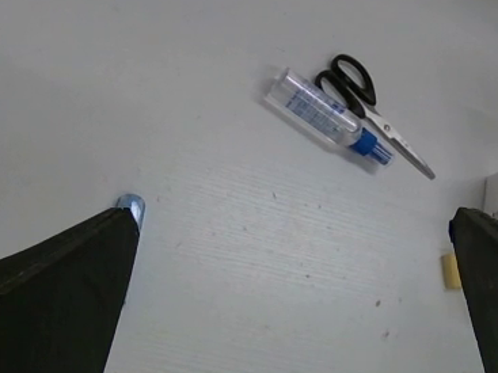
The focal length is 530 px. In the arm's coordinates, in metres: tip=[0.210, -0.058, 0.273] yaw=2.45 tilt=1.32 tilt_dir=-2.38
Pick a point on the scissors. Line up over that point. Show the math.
Scissors: at (360, 98)
Going straight down, the gripper lands at: (143, 321)
Error right in the picture ≈ 0.184 m
Error up in the picture ≈ 0.223 m
Picture right, in the arm's axes = (cos(yaw), sin(yaw)) = (cos(2.45), sin(2.45)) = (-0.770, 0.638)
Picture up, in the arm's axes = (-sin(yaw), cos(yaw)) = (-0.638, -0.770)
Move = error right × picture right + error up × picture up = 0.184 × (-0.770, 0.638) + 0.223 × (-0.638, -0.770) = (-0.284, -0.054) m
Goal = tip + move = (0.210, -0.058) + (-0.284, -0.054) = (-0.074, -0.112) m
Length of the move = √((-0.284)² + (-0.054)²) = 0.289 m
Already lined up (within 0.02 m)? 0.289 ≥ 0.02, so no
